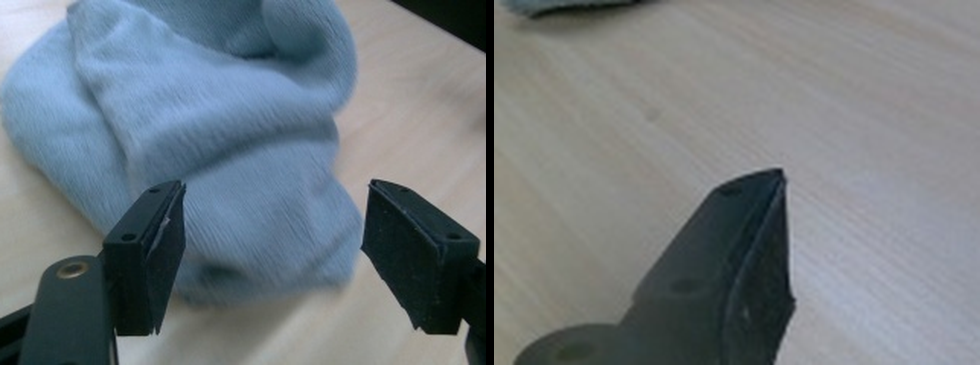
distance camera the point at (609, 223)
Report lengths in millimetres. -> 220mm
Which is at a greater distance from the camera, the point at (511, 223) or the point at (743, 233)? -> the point at (511, 223)
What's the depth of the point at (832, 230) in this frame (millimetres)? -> 183mm
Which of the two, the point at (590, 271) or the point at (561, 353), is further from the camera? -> the point at (590, 271)
